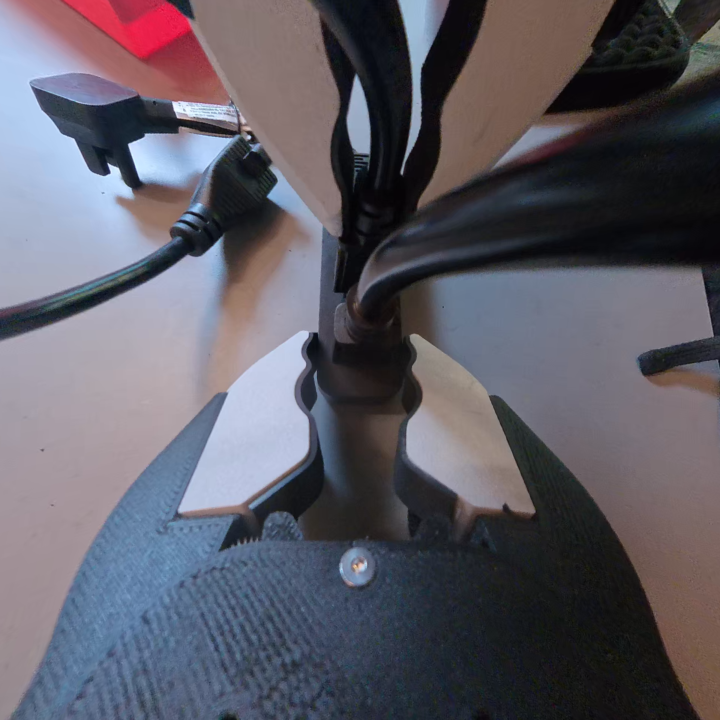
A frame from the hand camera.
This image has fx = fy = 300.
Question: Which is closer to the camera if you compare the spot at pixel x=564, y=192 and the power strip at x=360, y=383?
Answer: The spot at pixel x=564, y=192

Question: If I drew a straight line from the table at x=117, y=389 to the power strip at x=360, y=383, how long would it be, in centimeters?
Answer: 11.8 centimeters

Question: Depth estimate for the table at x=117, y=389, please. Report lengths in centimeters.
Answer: 14.5 centimeters

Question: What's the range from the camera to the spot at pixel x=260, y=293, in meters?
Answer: 0.164 meters

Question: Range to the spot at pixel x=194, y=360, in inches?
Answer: 6.0 inches

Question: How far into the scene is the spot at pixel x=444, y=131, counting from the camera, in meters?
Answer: 0.064 meters

